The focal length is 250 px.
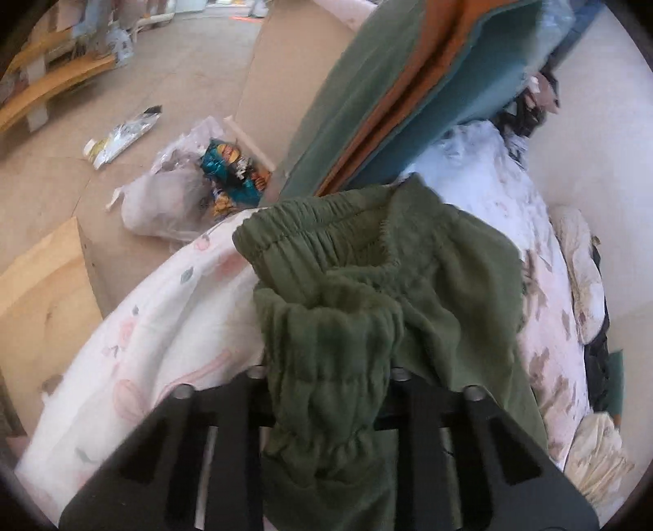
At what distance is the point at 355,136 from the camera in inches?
5.23

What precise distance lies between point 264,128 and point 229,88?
0.557 m

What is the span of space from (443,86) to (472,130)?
484 mm

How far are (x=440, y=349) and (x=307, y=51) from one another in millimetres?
461

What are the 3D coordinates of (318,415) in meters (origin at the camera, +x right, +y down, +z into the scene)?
(-0.003, 0.048, 0.069)

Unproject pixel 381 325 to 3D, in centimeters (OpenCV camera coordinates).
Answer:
(1.8, 2.1, 7.9)

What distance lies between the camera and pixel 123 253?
450mm

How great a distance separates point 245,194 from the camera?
0.499 metres

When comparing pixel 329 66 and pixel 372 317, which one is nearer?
pixel 372 317

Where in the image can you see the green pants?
(367, 294)

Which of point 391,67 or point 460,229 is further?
point 460,229

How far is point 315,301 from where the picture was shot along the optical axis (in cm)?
10.0

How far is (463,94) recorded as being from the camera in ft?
0.323

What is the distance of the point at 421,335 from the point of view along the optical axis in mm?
113

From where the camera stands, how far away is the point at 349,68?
11.9 centimetres

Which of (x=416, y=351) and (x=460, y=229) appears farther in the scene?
(x=460, y=229)

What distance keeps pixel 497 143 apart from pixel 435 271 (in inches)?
29.96

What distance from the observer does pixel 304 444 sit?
6.7cm
